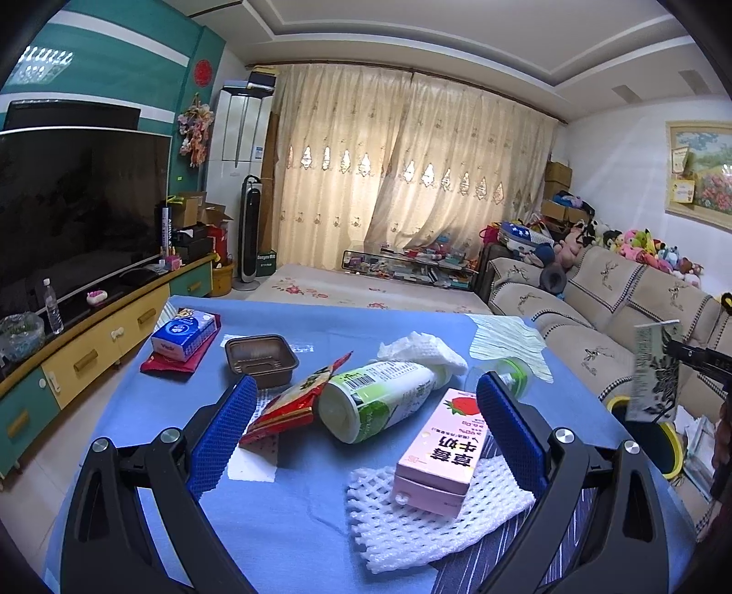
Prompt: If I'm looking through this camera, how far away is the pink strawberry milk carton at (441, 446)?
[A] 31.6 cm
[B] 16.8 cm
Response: [B]

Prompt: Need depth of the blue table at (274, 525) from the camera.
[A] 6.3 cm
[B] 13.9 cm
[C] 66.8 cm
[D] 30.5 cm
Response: [B]

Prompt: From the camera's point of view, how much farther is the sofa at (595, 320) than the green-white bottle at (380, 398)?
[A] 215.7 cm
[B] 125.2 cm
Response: [B]

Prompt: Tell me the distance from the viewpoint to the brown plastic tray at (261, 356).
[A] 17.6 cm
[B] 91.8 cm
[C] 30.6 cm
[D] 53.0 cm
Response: [C]

